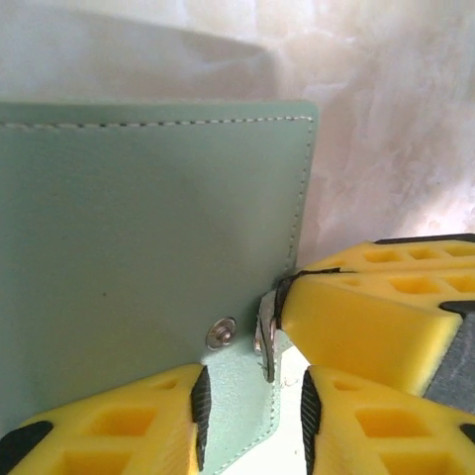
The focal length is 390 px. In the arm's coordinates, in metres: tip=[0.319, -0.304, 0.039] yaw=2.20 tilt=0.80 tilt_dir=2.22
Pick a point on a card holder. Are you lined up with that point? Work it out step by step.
Card holder: at (130, 247)
Where the gripper would land if lowered vertically: (228, 363)
Gap right in the image ≈ -0.022 m
Gap up in the image ≈ 0.041 m
Image right, in the arm's axes = (cos(yaw), sin(yaw)) = (cos(2.20), sin(2.20)) = (-0.589, 0.808)
Image up, in the arm's axes = (-sin(yaw), cos(yaw)) = (-0.808, -0.589)
Move = gap right · image right + gap up · image up = -0.022 · (-0.589, 0.808) + 0.041 · (-0.808, -0.589) = (-0.020, -0.042) m
Goal = tip + move = (0.319, -0.304) + (-0.020, -0.042) = (0.299, -0.346) m
Distance to move = √((-0.020)² + (-0.042)²) = 0.047 m
Lined up (within 0.02 m)? 0.047 ≥ 0.02, so no
